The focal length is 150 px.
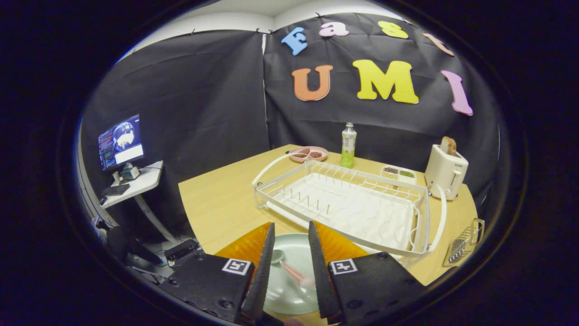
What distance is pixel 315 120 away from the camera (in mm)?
844

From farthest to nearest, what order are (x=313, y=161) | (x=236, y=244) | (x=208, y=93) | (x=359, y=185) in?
(x=208, y=93) → (x=313, y=161) → (x=359, y=185) → (x=236, y=244)

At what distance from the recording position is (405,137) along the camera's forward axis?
560mm

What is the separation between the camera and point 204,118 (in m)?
0.672

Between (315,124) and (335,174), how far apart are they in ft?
1.485

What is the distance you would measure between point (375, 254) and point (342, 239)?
0.039 meters

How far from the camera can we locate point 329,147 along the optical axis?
84.7 centimetres

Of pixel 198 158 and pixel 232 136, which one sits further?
pixel 232 136

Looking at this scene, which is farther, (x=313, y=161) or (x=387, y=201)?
(x=313, y=161)

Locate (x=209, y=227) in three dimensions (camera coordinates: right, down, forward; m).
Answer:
(-0.199, 0.164, 0.274)

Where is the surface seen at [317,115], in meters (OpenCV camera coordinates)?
(0.143, -0.358, 0.826)

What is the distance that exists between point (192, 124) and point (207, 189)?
0.489 metres

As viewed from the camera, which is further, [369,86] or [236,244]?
[369,86]

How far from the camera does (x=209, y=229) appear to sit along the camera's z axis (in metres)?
0.266

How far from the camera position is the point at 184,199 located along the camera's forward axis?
0.364 metres

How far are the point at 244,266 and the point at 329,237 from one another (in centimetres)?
7.5

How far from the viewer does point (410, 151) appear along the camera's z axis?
0.558 metres

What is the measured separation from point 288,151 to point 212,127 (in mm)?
495

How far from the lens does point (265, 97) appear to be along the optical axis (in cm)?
94.0

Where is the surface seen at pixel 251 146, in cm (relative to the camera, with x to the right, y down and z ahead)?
(-28.9, -16.0, 96.7)

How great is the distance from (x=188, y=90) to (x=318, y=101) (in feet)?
2.558

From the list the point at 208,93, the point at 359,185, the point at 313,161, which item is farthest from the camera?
the point at 208,93

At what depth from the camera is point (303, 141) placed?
0.928 m
